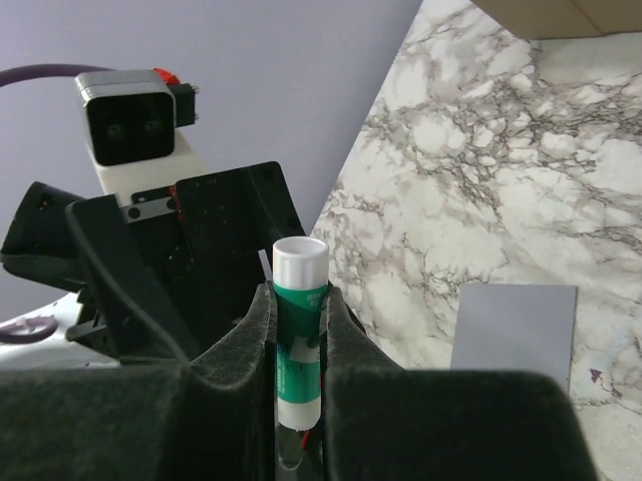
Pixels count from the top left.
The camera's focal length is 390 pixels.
Is the surface at column 103, row 231 less than 10in away from where the picture was taken?
Yes
distance from camera to the surface at column 96, row 159?
7.9in
Tell me the distance from the viewpoint to the surface at column 554, row 389.
1.3in
Report the depth value at the green-and-white glue stick @ column 299, row 331.
5.2in
